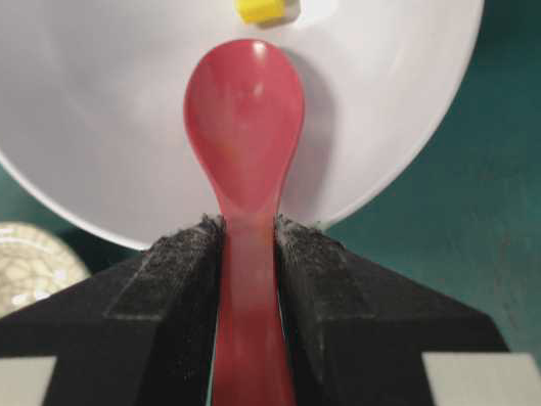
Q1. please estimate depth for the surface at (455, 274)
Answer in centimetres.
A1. Estimated at 25.5cm.

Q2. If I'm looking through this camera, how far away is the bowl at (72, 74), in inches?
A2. Its depth is about 8.6in.

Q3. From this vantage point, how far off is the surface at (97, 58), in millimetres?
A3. Approximately 226mm.

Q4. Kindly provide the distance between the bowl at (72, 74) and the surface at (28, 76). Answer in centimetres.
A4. Just about 1.7cm.

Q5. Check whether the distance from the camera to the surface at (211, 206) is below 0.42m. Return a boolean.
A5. true

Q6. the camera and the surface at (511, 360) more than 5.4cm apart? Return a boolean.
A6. true

